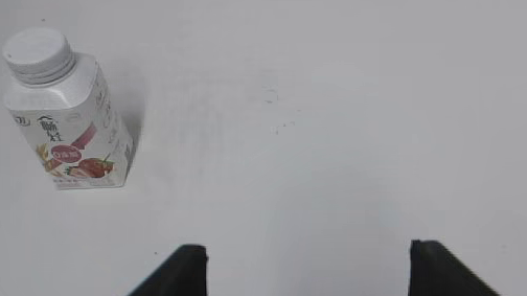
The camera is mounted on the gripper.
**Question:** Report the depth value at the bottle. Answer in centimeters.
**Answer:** Approx. 36.1 centimetres

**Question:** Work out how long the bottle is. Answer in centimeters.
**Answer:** Approx. 13.5 centimetres

